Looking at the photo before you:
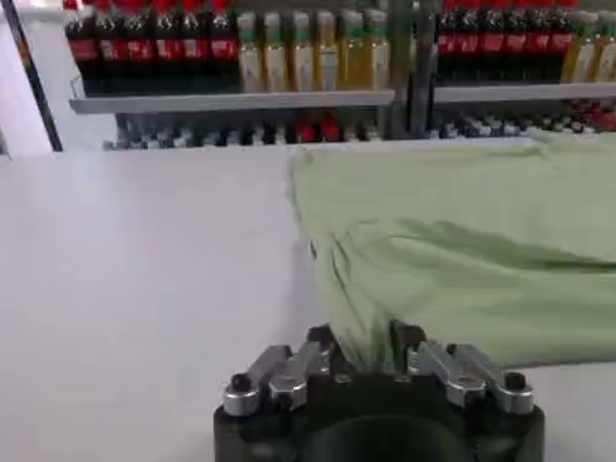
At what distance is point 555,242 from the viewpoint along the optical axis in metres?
0.304

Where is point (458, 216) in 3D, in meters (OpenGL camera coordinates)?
(0.130, 0.012, -0.348)

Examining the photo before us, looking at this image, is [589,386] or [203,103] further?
[203,103]

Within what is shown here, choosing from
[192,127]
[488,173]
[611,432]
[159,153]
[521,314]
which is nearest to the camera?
[611,432]

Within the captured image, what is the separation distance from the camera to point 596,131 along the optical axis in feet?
4.196

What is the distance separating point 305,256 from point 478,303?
0.125m

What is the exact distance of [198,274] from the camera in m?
0.291

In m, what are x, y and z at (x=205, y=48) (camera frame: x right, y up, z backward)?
(-0.272, 0.487, -1.132)

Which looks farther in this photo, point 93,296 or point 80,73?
point 80,73

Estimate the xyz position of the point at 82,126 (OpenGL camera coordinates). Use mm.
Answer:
(-834, 388, -1602)

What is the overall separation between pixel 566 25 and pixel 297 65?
792 millimetres

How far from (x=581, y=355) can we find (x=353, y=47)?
1.113m

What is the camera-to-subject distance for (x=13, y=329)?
0.821 ft

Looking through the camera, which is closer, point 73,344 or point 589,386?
point 589,386

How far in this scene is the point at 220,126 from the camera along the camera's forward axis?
55.46 inches

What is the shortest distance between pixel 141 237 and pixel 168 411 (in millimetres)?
179

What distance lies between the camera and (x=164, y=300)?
0.268 m

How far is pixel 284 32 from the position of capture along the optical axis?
1153mm

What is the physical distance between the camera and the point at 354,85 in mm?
1197

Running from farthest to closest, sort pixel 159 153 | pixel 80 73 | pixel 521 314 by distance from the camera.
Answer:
pixel 80 73 → pixel 159 153 → pixel 521 314

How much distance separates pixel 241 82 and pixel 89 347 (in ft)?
3.499

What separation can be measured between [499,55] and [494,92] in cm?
10.7

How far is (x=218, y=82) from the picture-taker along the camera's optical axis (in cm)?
118.1
